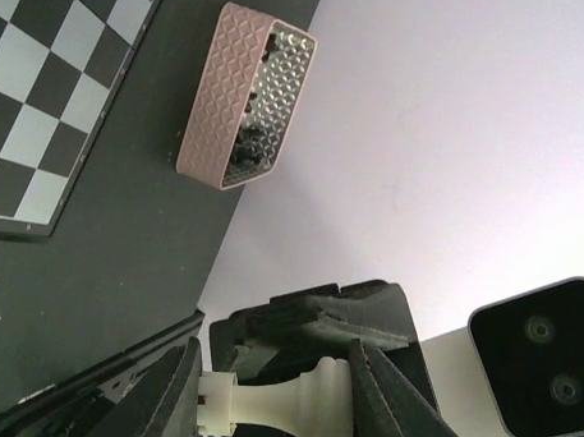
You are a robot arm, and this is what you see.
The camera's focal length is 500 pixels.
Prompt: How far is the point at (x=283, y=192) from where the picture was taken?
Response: about 75.7 cm

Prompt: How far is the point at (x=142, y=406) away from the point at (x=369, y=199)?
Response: about 68.1 cm

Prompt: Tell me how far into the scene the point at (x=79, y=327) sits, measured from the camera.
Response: about 44.5 cm

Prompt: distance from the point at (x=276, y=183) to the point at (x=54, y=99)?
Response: about 49.6 cm

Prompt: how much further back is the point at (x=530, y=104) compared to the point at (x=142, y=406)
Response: about 62.1 cm

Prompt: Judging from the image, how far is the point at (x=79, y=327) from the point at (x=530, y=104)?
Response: about 62.7 cm

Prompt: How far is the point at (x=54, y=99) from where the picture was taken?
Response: about 27.4 cm

